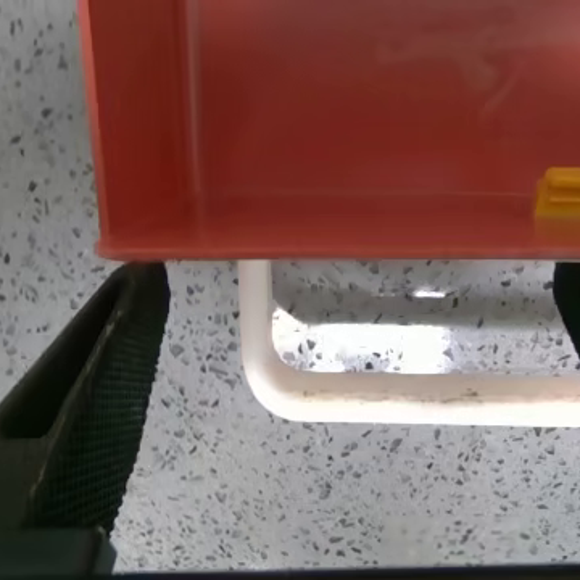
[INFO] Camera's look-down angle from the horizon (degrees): 72 degrees
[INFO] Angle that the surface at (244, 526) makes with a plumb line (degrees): 90 degrees
